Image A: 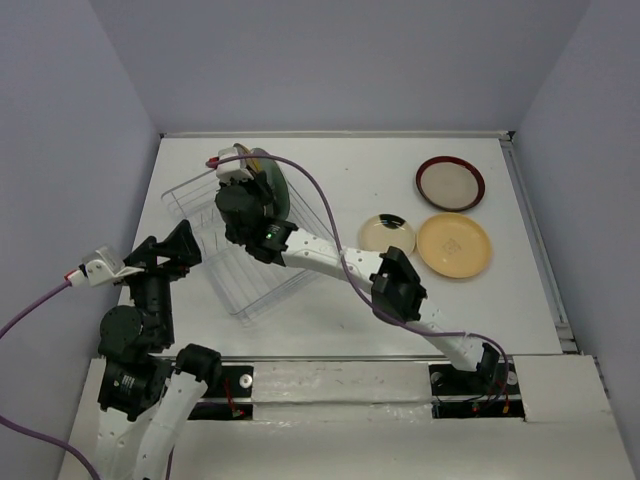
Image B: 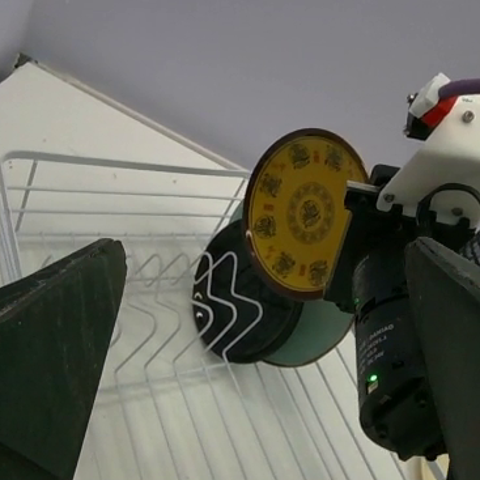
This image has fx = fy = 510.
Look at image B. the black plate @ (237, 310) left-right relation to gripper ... left
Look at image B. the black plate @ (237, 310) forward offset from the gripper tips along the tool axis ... 154mm
